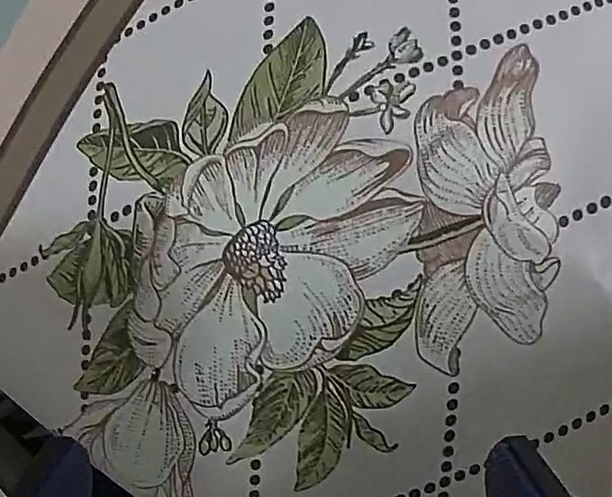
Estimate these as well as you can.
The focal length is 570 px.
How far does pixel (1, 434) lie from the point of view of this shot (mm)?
Approx. 530 mm
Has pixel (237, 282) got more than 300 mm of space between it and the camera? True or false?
False
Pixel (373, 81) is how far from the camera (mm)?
Approx. 164 mm
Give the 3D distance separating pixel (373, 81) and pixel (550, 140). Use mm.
Approx. 56 mm
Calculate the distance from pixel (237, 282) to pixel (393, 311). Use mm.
Approx. 47 mm
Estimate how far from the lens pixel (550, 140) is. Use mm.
Approx. 157 mm
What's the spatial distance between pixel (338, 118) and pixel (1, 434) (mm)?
Approx. 551 mm
